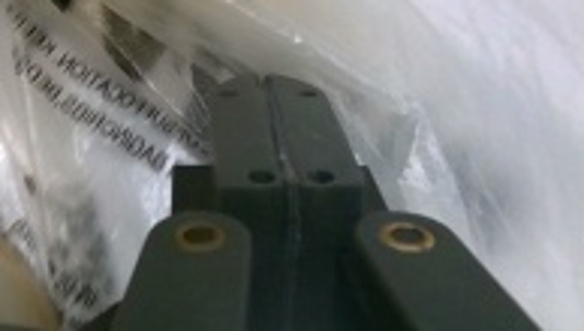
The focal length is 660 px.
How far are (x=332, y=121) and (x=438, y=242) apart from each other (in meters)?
0.03

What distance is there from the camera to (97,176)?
9.9 cm

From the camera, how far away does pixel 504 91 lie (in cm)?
11.4

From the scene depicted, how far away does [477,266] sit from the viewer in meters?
0.07

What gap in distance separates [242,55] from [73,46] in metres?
0.03

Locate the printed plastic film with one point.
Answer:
[498,31]

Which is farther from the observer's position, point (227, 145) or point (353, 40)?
point (353, 40)

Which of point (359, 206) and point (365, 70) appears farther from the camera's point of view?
point (365, 70)

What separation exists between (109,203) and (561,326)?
7.0 centimetres

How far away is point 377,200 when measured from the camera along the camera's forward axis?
0.09 m

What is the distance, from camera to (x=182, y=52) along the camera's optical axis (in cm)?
11.6

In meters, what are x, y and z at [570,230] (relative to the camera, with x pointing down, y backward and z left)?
(0.010, -0.110, -0.043)

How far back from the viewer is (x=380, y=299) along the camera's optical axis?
67 mm

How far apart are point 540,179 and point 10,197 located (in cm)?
8.4

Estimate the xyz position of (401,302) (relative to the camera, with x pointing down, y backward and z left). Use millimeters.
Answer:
(12, -64, -10)

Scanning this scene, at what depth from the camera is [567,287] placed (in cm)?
10.8

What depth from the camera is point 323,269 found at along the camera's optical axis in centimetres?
8.3

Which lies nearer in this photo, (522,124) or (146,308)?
(146,308)
